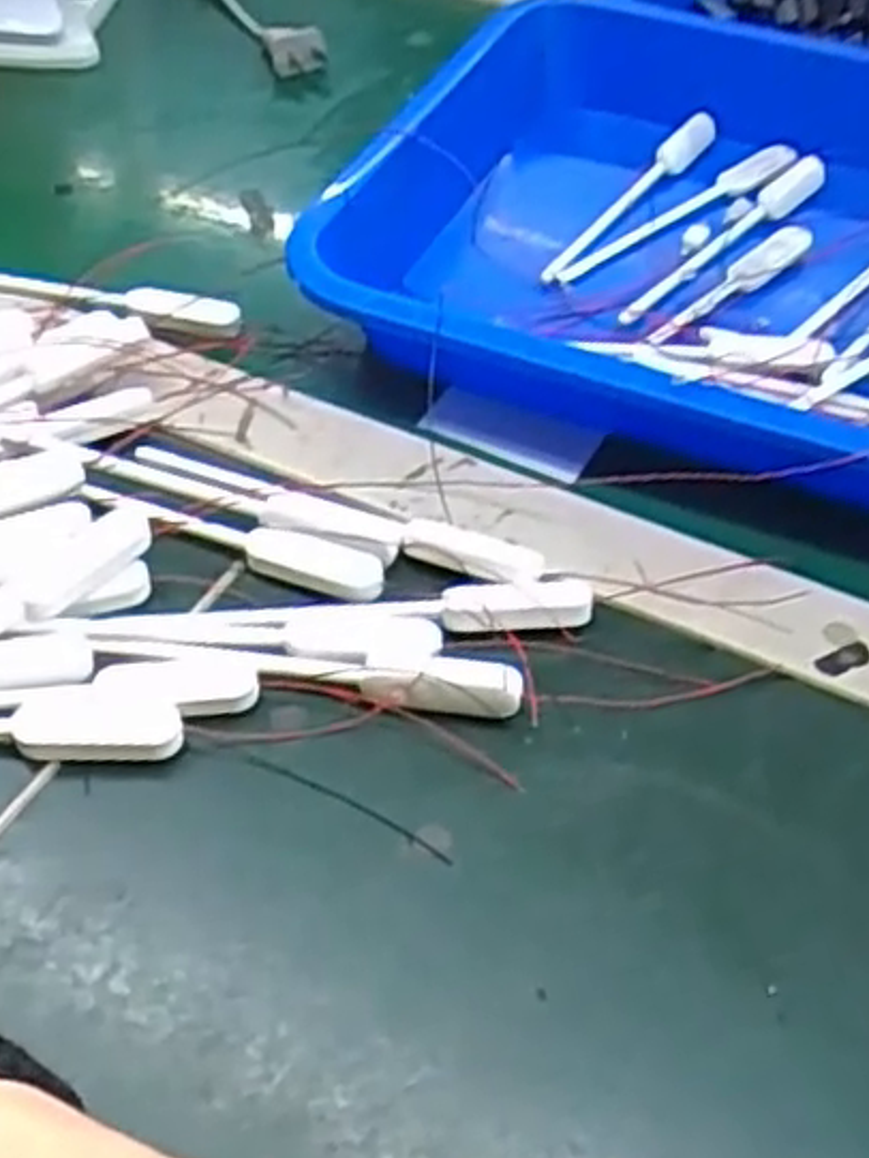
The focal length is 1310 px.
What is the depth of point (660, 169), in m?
0.558
